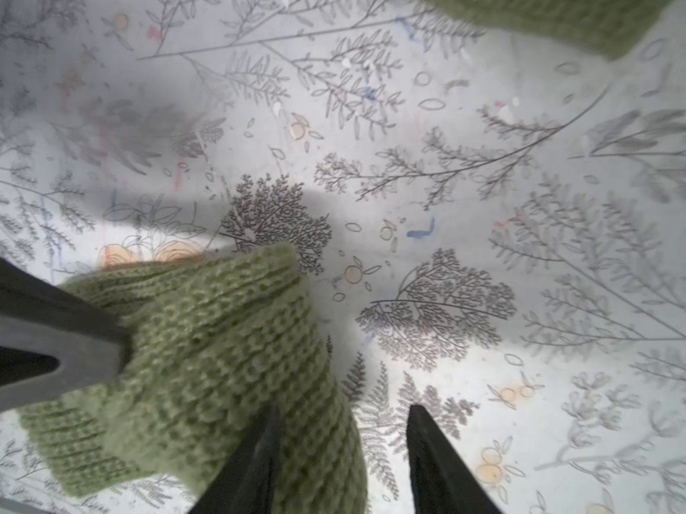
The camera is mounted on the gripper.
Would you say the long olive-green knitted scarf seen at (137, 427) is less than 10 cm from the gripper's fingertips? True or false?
true
